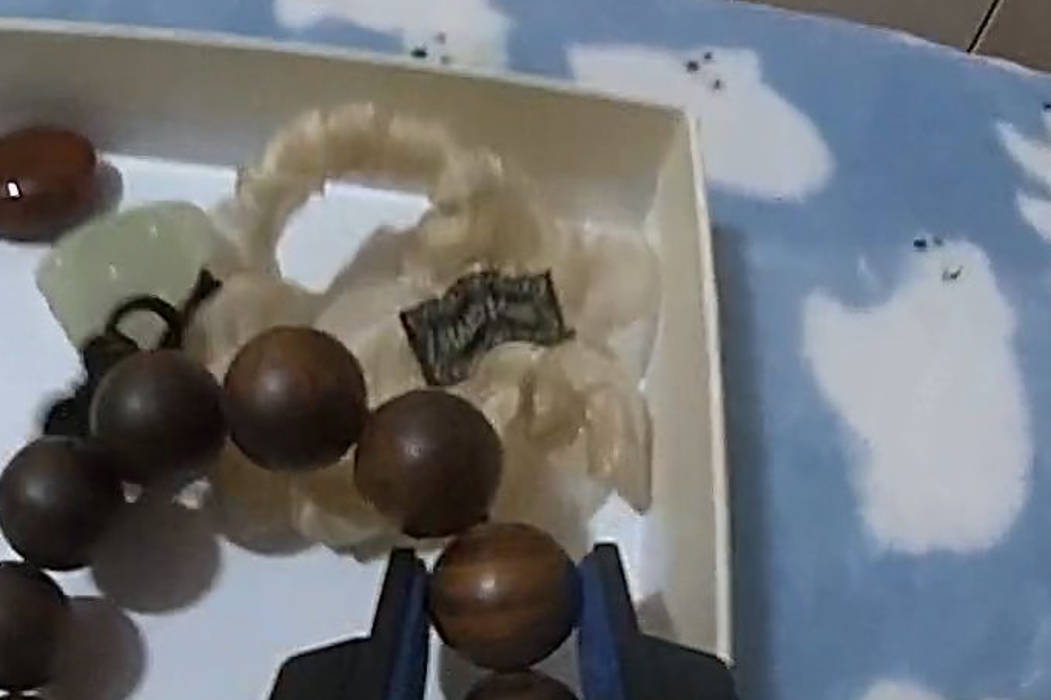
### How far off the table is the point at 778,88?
0.0 cm

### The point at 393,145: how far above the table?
3.6 cm

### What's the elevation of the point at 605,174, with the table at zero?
1.8 cm

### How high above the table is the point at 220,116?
1.8 cm

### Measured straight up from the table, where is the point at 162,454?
2.4 cm

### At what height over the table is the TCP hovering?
1.9 cm

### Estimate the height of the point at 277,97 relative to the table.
2.4 cm

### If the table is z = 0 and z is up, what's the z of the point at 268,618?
0.0 cm

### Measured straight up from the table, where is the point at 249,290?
2.2 cm

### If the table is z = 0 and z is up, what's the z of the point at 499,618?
3.1 cm

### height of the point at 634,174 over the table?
1.8 cm

